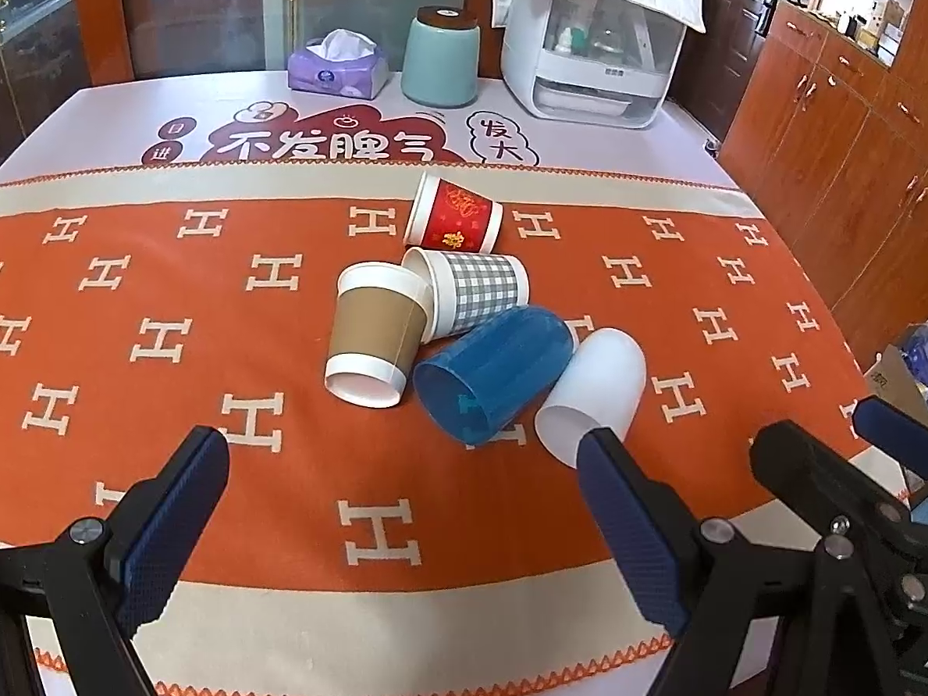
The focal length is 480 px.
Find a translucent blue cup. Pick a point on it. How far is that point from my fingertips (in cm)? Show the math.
Where the fingertips would meet: at (404, 419), depth ≈ 13.1 cm
Translucent blue cup: at (475, 386), depth ≈ 29.1 cm
Ahead = object depth − fingertip depth = 29.1 − 13.1 = 16.0 cm
Right of the fingertips ≈ 4.4 cm
Down from the fingertips ≈ 2.2 cm
Total distance = √(ahead² + right² + down²) = √(16.0² + 4.4² + 2.2²) = 16.7 cm
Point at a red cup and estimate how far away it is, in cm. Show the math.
Pixel: (449, 216)
Opposite edges: (412, 207), (498, 232)
Size in pixels = √((498 − 412)² + (232 − 207)²) = 90 px
True size ≈ 7.9 cm
Depth = focal length × true size ÷ size in pixels = 480 × 7.9 ÷ 90 = 42.1 cm
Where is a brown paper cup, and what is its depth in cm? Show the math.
Pixel: (384, 308)
Opposite edges: (369, 407), (390, 263)
Size in pixels = √((390 − 369)² + (407 − 263)²) = 146 px
True size ≈ 10.3 cm
Depth = focal length × true size ÷ size in pixels = 480 × 10.3 ÷ 146 = 33.9 cm
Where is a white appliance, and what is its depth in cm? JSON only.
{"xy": [592, 12], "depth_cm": 57.6}
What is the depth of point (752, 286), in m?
0.473
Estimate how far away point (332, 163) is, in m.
0.548
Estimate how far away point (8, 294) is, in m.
0.370
